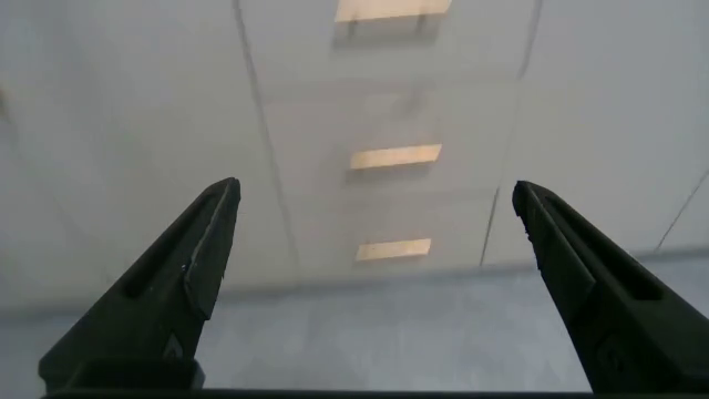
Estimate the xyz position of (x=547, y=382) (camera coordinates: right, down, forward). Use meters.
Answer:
(0.378, 0.359, 0.699)

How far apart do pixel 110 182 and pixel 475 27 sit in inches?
25.84

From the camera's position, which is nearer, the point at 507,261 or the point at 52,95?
the point at 52,95

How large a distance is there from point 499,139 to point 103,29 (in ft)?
2.03

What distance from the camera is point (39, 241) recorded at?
0.73m

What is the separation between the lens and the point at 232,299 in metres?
0.91

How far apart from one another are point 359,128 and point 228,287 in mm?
537

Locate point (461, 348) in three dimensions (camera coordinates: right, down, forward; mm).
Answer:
(227, 316, 759)

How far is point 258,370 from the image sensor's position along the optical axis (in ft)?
2.54

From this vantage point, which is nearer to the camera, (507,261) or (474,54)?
(474,54)

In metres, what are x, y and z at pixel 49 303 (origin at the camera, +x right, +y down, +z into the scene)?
(-0.736, 0.254, 0.870)

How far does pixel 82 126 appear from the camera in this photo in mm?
568

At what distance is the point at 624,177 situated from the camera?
2.361ft

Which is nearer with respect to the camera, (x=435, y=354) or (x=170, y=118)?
(x=170, y=118)

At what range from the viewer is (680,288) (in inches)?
31.33

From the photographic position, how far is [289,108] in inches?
22.41

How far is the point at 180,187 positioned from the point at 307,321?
42.2 cm

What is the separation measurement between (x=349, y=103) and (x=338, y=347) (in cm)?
52.6

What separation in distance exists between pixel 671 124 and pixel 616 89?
0.16 m

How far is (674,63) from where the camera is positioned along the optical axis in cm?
56.7

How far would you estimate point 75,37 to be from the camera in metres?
0.48
